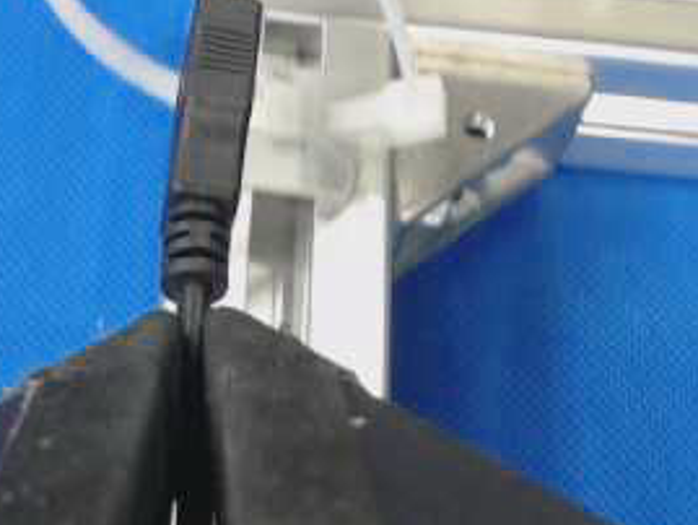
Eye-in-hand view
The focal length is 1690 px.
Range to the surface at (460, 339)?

245 mm

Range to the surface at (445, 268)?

251 mm

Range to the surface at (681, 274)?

257 mm

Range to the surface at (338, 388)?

124 mm

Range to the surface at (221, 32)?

156 mm

